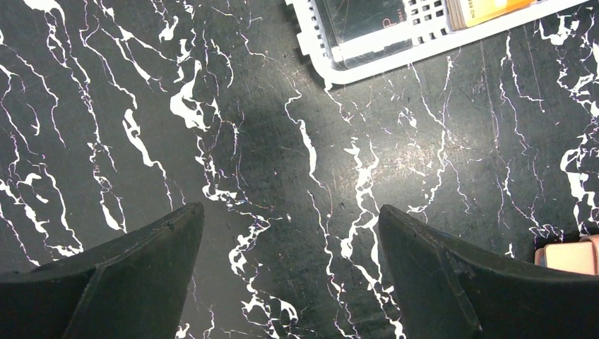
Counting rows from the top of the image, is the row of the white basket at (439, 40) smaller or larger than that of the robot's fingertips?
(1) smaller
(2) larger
1

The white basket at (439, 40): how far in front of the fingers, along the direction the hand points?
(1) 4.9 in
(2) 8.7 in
1

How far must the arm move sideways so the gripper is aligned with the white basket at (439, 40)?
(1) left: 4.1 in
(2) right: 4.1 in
2

